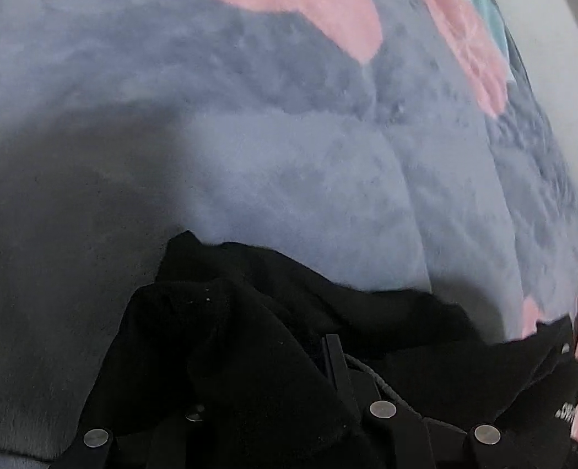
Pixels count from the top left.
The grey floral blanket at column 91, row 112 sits 0.104 m from the camera.
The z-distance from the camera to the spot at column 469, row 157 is 0.296 m.
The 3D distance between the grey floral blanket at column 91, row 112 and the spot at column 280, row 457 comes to 0.124 m.
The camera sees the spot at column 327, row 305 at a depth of 0.153 m.
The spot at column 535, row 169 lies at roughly 0.453 m from the camera.
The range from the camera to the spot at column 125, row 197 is 0.110 m.
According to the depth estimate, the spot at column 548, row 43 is 0.425 m from the camera.
